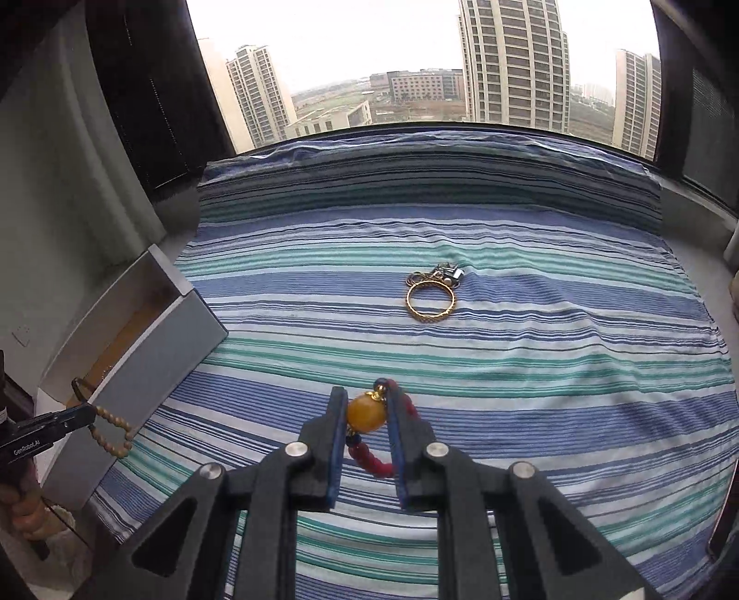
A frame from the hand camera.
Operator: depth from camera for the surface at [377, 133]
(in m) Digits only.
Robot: 0.558
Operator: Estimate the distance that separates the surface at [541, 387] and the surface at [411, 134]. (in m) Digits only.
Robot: 0.520
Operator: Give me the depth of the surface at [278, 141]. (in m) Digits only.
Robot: 0.672
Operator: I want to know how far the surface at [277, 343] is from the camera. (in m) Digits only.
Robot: 0.371
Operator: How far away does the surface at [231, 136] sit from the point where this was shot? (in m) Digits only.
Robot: 0.649
